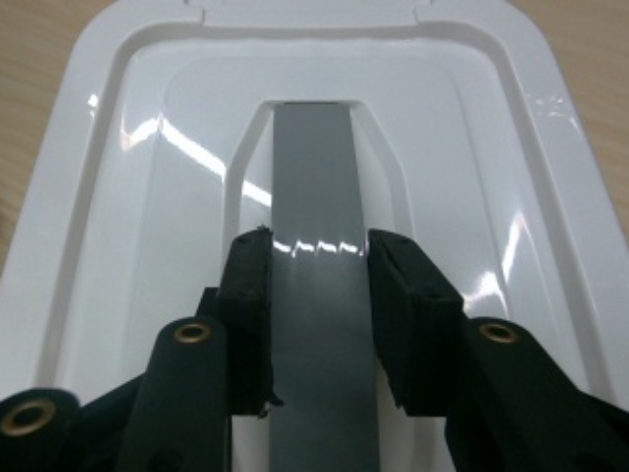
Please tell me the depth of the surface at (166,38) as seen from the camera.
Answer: 190 mm
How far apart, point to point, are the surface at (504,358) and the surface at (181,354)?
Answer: 48 mm
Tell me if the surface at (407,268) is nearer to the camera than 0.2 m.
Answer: yes
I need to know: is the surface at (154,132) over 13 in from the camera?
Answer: no
